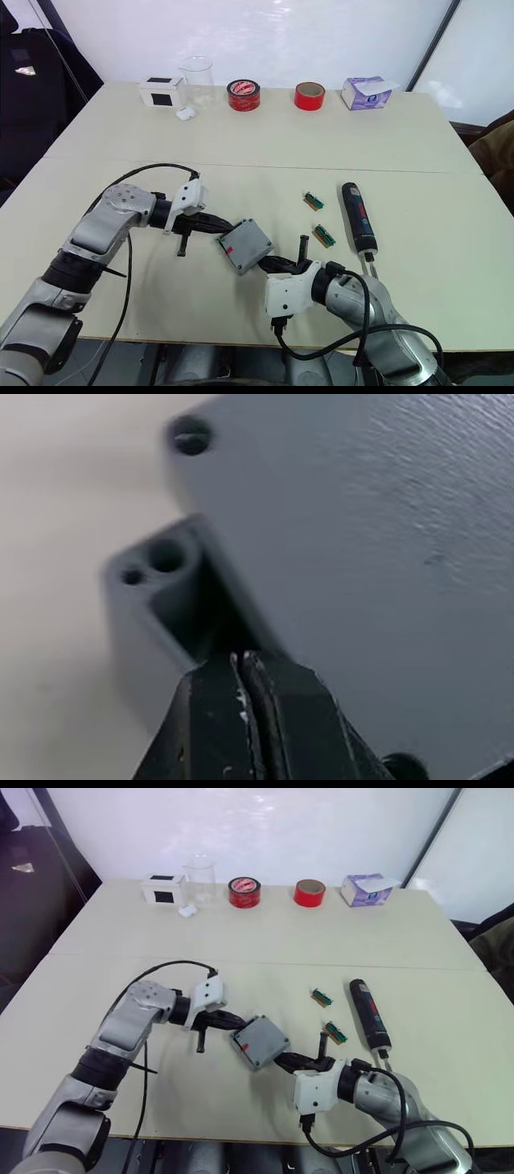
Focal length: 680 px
How far do you reckon the spot at (373, 641) is from the spot at (504, 526)?
A) 5.1 cm
B) 9.8 cm
C) 2.7 cm
D) 18.9 cm
C
What distance is the lid seen at (453, 538) from the camera at?
A) 15.5 cm
B) 10.5 cm
B
what is distance of the box seen at (147, 608) to the camera
A) 2.5 cm
B) 10.6 cm
C) 6.5 cm
D) 4.0 cm
B
Give an estimate of the distance between the lid seen at (453, 538) and the box seen at (147, 608).
A) 4.7 cm
B) 9.4 cm
A
